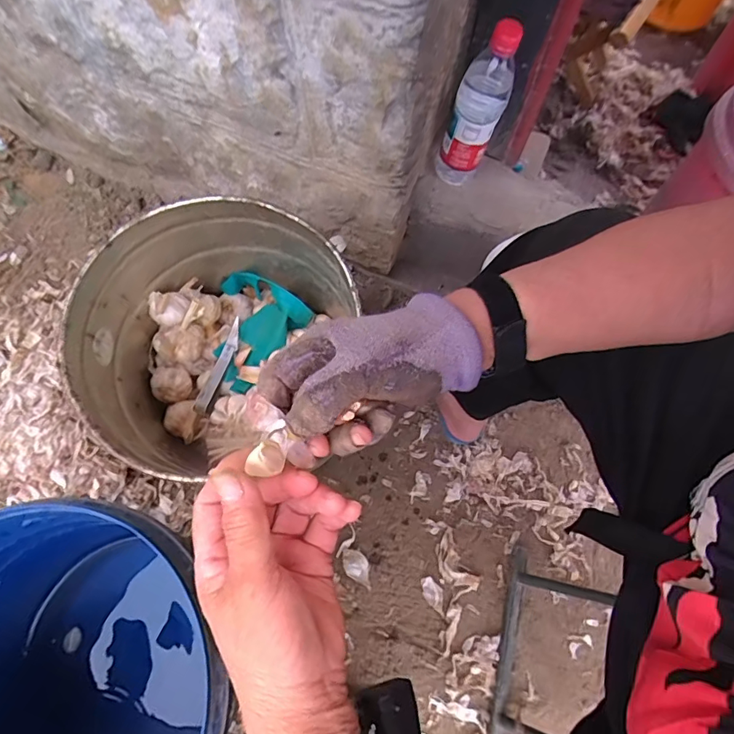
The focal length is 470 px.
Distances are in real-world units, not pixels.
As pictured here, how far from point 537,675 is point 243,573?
661mm

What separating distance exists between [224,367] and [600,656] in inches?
27.67

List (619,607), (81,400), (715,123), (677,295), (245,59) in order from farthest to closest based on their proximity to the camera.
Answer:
(715,123)
(245,59)
(81,400)
(619,607)
(677,295)

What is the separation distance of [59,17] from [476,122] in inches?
22.24

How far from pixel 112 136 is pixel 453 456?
808 millimetres

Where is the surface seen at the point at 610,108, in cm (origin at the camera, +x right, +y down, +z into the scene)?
(54.8, -58.2, 106.0)

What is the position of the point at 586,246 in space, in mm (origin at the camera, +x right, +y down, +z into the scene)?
(149, -82, 321)

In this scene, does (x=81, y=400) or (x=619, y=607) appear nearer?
(x=619, y=607)

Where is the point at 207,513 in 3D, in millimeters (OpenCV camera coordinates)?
(-93, 86, 277)

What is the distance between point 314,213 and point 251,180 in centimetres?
11.2

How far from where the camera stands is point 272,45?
0.522 metres

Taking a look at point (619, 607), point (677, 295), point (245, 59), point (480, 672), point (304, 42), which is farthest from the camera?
point (480, 672)

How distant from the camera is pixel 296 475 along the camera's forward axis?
0.281m

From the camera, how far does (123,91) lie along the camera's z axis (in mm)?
702

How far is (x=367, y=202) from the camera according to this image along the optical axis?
0.690 meters

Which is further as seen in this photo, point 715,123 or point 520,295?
point 715,123

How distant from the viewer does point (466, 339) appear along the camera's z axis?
289 mm

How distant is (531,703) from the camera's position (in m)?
0.685

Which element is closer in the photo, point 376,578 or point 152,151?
point 376,578

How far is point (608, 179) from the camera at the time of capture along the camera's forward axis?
1.075 metres

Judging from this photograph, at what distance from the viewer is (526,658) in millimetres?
704

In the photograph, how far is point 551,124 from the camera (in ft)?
3.757

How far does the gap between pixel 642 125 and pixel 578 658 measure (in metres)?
1.085
